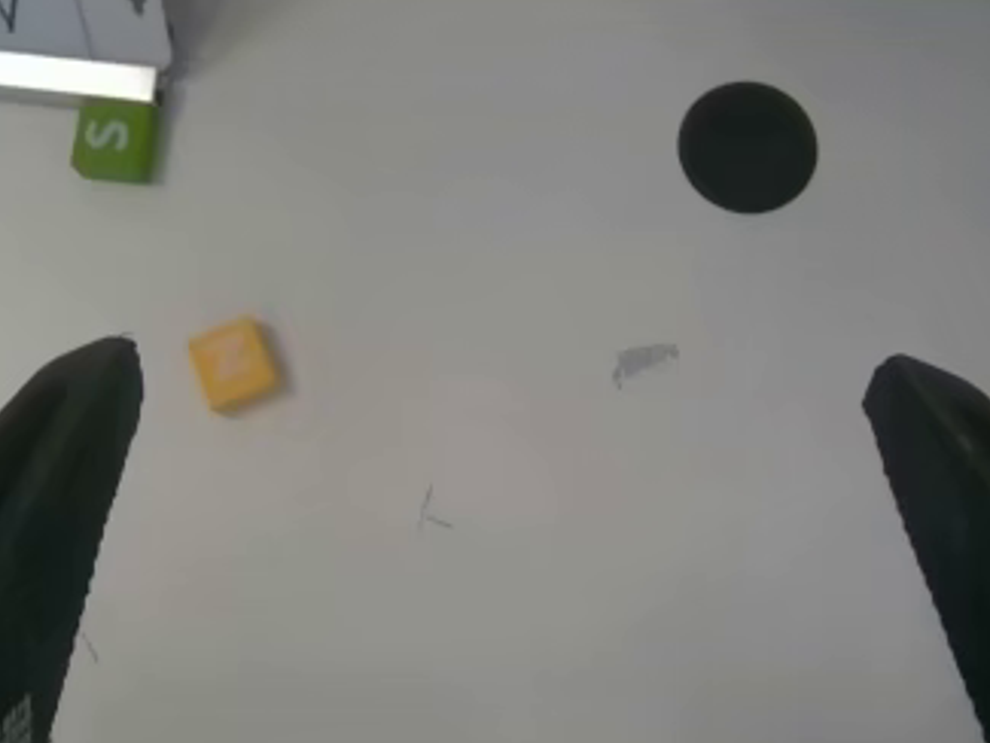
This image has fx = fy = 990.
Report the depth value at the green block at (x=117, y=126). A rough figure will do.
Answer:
Roughly 0.41 m.
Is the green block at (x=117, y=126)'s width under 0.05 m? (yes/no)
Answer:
Yes
